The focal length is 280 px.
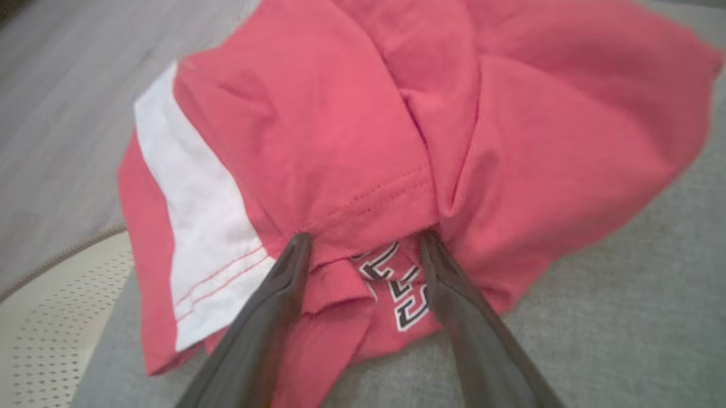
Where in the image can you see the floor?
(56,85)

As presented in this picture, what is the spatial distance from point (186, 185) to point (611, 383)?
0.17 metres

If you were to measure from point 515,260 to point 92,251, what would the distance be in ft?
1.81

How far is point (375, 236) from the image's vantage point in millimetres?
93

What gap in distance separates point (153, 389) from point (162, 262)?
4.9cm

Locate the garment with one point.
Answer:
(351, 113)

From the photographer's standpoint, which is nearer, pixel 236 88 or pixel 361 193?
pixel 361 193

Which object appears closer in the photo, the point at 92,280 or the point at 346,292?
the point at 346,292

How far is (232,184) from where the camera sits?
0.379 feet

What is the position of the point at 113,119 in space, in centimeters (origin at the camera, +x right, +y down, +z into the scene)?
(-65.3, -25.4, 69.2)

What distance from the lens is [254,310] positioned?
71mm

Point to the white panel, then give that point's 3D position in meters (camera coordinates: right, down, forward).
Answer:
(187, 215), at (-0.077, 0.000, 0.120)

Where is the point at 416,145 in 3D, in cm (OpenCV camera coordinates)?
(1.8, -2.4, 9.5)

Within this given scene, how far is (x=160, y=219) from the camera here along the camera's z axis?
0.13 metres

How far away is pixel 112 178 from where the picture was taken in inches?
24.15

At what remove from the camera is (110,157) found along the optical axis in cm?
63.8

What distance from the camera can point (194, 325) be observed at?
0.327ft

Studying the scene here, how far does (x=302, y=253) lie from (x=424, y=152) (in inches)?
2.07

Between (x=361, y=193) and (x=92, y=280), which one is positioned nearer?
(x=361, y=193)

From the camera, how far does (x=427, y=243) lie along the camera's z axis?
0.09 meters
